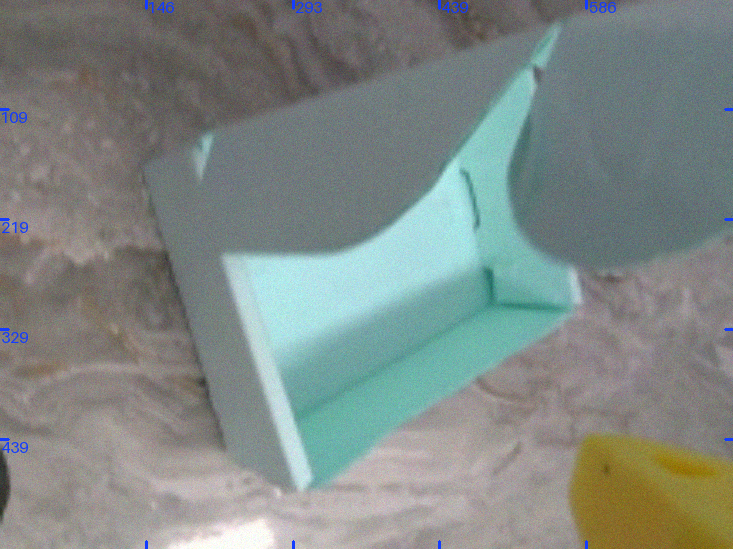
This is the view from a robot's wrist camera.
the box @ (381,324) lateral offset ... 0.040 metres right
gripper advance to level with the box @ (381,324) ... 0.148 metres
